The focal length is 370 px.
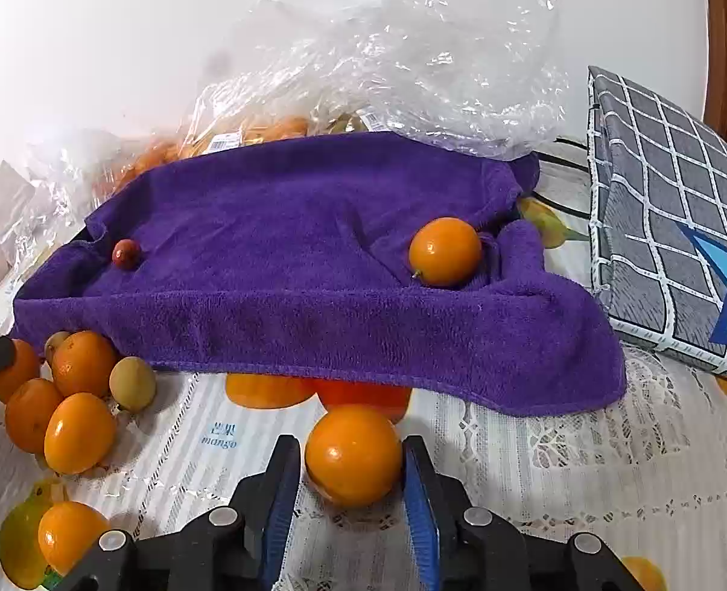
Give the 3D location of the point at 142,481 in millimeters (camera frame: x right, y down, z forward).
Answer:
(-93, 74, 120)

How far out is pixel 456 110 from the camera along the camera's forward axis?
0.900 feet

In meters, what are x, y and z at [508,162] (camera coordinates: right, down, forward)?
(0.095, -0.091, 0.223)

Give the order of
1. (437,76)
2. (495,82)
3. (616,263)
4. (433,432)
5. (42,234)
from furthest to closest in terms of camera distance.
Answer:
(42,234), (437,76), (495,82), (616,263), (433,432)

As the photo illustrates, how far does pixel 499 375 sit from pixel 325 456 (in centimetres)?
6.8

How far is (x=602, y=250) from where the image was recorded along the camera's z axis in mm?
172

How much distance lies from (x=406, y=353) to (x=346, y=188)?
17.7 cm

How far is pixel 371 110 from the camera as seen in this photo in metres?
0.31

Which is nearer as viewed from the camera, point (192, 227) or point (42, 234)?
point (192, 227)

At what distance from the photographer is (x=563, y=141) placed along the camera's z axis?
0.31 metres

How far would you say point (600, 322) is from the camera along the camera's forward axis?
12.5 centimetres

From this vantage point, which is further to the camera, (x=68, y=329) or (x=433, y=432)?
(x=68, y=329)

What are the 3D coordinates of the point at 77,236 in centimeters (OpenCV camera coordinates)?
(-24.2, -6.1, 24.8)

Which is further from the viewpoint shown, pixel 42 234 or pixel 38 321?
pixel 42 234

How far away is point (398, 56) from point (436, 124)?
3.95 inches

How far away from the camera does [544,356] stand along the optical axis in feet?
0.39

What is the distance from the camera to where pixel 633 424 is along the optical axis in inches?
4.49

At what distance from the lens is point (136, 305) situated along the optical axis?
5.92 inches

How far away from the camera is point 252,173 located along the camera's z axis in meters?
0.31

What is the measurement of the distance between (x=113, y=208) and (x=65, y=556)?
294 mm

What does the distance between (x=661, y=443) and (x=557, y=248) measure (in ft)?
0.45

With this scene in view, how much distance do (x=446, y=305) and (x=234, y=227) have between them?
0.615 feet

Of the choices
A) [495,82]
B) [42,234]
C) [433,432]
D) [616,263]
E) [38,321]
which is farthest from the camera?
[42,234]
